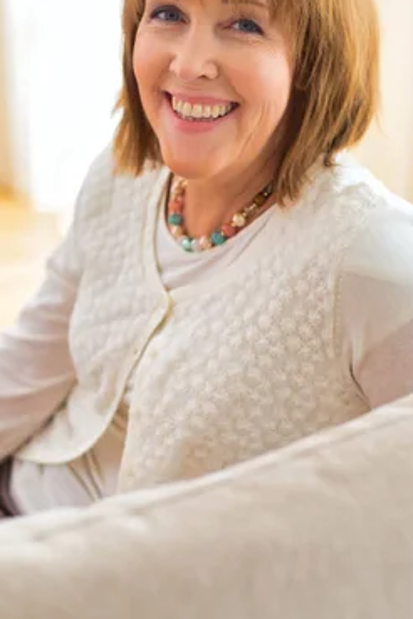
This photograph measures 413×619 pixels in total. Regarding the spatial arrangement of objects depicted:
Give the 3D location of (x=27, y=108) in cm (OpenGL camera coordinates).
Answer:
(-80, 90, -477)

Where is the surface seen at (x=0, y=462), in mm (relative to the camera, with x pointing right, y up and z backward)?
(-282, -209, -1486)

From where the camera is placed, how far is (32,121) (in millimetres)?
4721

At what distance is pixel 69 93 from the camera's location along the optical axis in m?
4.46

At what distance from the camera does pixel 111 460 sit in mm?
1297

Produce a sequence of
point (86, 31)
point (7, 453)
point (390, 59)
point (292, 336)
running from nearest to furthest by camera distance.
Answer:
1. point (292, 336)
2. point (7, 453)
3. point (390, 59)
4. point (86, 31)

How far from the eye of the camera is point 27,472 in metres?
1.41

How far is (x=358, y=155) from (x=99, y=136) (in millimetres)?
1716

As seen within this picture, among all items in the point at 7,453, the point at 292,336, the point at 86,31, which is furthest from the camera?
the point at 86,31

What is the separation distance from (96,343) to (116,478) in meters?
0.16

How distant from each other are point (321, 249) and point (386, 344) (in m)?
0.12

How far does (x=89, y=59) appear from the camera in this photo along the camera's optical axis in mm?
4206

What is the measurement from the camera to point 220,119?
1.13m

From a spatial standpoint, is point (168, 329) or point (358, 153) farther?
point (358, 153)

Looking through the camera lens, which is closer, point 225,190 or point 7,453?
point 225,190

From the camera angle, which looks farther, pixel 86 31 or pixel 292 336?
pixel 86 31

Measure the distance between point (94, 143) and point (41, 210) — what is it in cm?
66

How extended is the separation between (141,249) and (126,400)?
0.61 feet

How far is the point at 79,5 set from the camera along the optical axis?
4225 mm

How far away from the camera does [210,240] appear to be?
4.01 ft

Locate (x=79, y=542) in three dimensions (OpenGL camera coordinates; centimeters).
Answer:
(-7, -12, -57)

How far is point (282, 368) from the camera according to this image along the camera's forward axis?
107cm

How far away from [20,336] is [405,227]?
2.05ft
